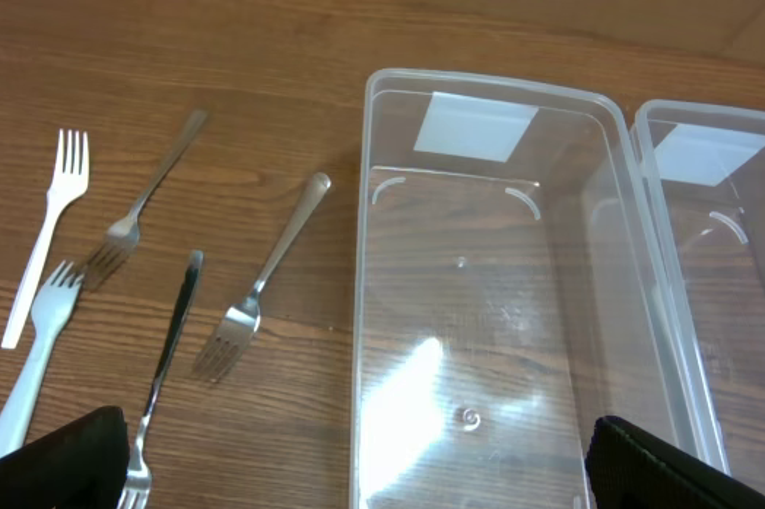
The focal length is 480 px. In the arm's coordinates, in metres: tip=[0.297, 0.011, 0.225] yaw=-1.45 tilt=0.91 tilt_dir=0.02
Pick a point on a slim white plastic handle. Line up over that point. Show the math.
Slim white plastic handle: at (6, 436)
Where the gripper would land: (311, 470)
Offset right in the picture ≈ -0.188 m
Offset up in the picture ≈ 0.017 m
Picture right, in the arm's axes = (cos(yaw), sin(yaw)) = (cos(-1.45), sin(-1.45)) = (0.121, -0.993)
Picture up, in the arm's axes = (-sin(yaw), cos(yaw)) = (0.993, 0.121)
Move = offset right × picture right + offset up × picture up = -0.188 × (0.121, -0.993) + 0.017 × (0.993, 0.121) = (-0.006, 0.189) m
Target = tip + move = (0.297, 0.011) + (-0.006, 0.189) = (0.291, 0.200) m
Distance to move = √((-0.006)² + 0.189²) = 0.189 m
Lined up to begin with (within 0.02 m)? 0.189 ≥ 0.02, so no
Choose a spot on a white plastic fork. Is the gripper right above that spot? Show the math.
White plastic fork: at (72, 165)
Where the gripper would land: (311, 470)
Offset right in the picture ≈ -0.201 m
Offset up in the picture ≈ 0.221 m
Picture right, in the arm's axes = (cos(yaw), sin(yaw)) = (cos(-1.45), sin(-1.45)) = (0.121, -0.993)
Picture up, in the arm's axes = (-sin(yaw), cos(yaw)) = (0.993, 0.121)
Move = offset right × picture right + offset up × picture up = -0.201 × (0.121, -0.993) + 0.221 × (0.993, 0.121) = (0.195, 0.226) m
Target = tip + move = (0.297, 0.011) + (0.195, 0.226) = (0.492, 0.237) m
Distance to move = √(0.195² + 0.226²) = 0.298 m
Lined up (within 0.02 m)? 0.298 ≥ 0.02, so no
